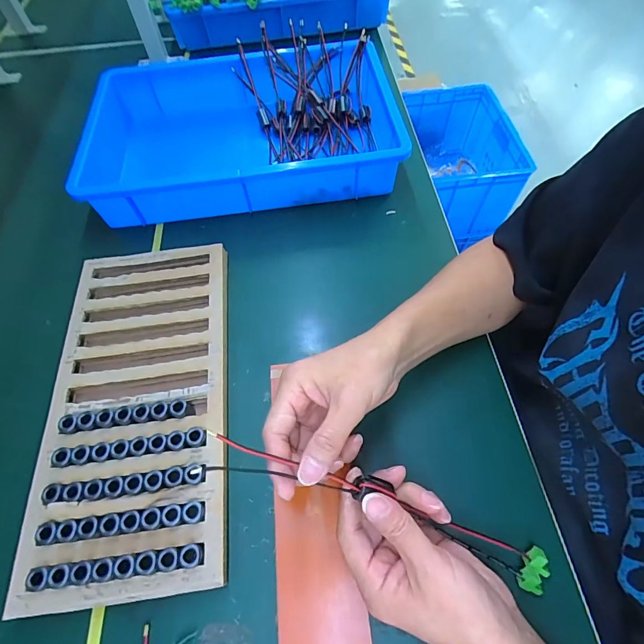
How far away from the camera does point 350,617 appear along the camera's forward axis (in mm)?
302

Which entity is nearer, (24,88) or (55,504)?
(55,504)

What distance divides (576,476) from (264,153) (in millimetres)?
563

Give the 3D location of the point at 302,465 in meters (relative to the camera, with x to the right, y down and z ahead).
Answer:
(-0.014, 0.100, 0.265)

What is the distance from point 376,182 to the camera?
0.503 meters

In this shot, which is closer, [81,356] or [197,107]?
[81,356]

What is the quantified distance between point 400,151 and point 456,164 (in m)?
0.815

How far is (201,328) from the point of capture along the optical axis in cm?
43.1

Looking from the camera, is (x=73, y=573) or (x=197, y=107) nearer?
(x=73, y=573)

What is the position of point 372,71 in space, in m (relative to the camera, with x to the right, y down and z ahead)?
(0.076, -0.381, 0.571)

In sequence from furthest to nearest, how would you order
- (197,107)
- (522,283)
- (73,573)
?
(197,107)
(522,283)
(73,573)

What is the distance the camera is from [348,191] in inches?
20.37

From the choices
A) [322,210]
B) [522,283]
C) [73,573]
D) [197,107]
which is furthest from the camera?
[197,107]

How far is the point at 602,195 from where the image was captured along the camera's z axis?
27.8 cm

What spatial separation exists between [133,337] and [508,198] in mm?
991

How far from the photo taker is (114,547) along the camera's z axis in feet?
1.055

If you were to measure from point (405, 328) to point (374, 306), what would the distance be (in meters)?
0.155

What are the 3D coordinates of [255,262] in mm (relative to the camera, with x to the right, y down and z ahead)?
(-88, -78, 493)

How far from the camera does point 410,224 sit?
511 mm

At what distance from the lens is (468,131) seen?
120.2 centimetres

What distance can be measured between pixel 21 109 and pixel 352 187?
627mm

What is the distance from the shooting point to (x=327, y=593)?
0.309 meters

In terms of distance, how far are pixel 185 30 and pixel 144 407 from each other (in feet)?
2.207
